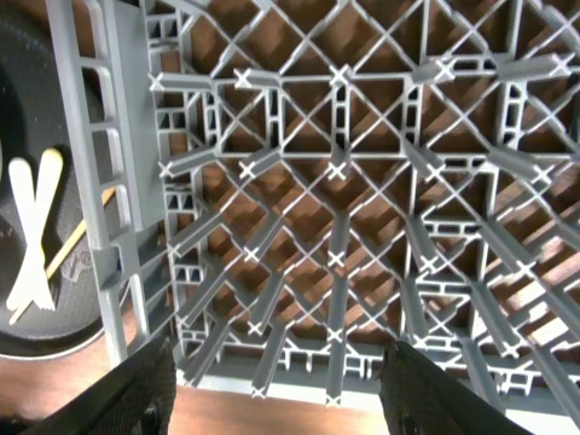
[request] How far into the scene is the surface at 235,418, counting from the camera? Roughly is fine. Reply in plain English.
[reply] About 0.42 metres from the camera.
[request] is the camera less than 0.63 metres away from the surface at 236,255
True or false?
[reply] True.
[request] Locate the grey dishwasher rack and estimate the distance from the camera (metres).
[reply] 336,169, 0.24 metres
